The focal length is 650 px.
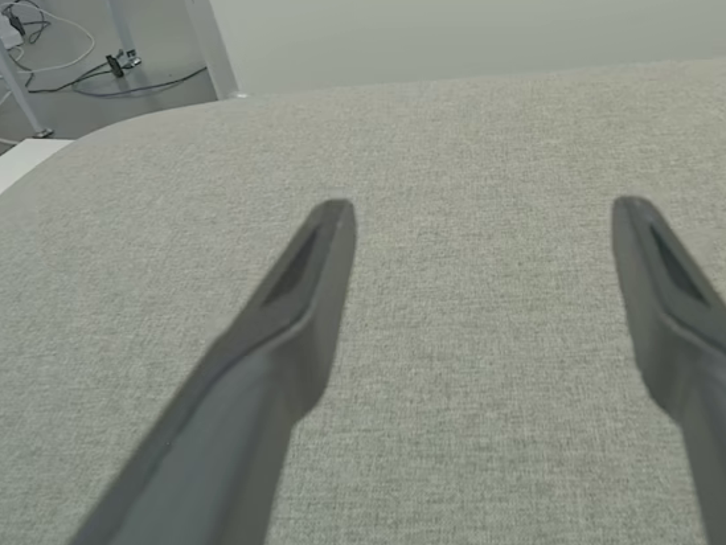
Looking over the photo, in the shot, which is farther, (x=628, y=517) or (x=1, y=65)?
(x=1, y=65)

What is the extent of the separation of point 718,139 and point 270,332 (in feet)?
1.03

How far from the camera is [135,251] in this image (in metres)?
0.35

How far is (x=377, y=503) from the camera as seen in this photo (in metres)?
0.22

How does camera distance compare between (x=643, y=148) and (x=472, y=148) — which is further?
(x=472, y=148)

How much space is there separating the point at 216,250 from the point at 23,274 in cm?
10.9

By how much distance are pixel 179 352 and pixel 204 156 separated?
169mm

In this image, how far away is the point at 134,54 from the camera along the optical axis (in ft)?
5.36

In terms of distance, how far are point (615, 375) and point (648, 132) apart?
16.6cm

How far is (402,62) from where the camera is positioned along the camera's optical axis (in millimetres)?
697

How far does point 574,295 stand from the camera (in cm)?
25.6

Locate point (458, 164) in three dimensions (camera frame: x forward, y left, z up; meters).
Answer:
(0.342, -0.051, 0.058)

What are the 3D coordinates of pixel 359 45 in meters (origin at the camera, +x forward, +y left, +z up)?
(0.694, 0.006, 0.251)

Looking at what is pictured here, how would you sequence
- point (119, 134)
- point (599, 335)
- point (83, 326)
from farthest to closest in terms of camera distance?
point (119, 134)
point (83, 326)
point (599, 335)

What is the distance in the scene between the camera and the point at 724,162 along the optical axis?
29.5 cm

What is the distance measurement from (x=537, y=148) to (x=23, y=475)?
10.57 inches

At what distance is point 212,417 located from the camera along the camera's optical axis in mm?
72

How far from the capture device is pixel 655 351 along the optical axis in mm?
84

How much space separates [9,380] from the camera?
301 millimetres

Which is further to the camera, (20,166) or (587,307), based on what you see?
(20,166)

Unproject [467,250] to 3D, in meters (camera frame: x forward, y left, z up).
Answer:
(0.289, -0.047, 0.010)

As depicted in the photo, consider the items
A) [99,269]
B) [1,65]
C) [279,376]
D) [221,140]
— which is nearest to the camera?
[279,376]

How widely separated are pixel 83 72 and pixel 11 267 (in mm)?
1472
